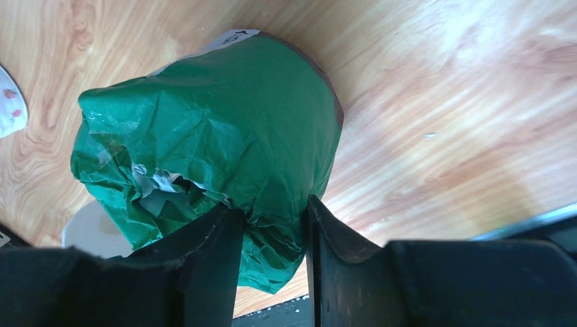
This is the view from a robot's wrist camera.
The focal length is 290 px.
Which has the larger depth value, the surface at x=180, y=216 or the surface at x=409, y=86? Answer: the surface at x=409, y=86
In this picture, how far from the camera is the surface at x=57, y=136 in centimetres? Answer: 33.2cm
need distance the surface at x=57, y=136 to the surface at x=180, y=216
Use centimetres. Answer: 28.9cm
Give the depth of the surface at x=30, y=109 relative to the camera. Use centimetres. Answer: 31.9cm
depth from camera for the surface at x=72, y=187
Use centimetres. Answer: 38.0cm
Which is closer to where the photo was taken from, the surface at x=318, y=27 or the surface at x=21, y=161? Answer: the surface at x=318, y=27
If I drew a straight line from the surface at x=409, y=86 to the surface at x=30, y=109, how long would it be in centimetres? Answer: 38.6cm
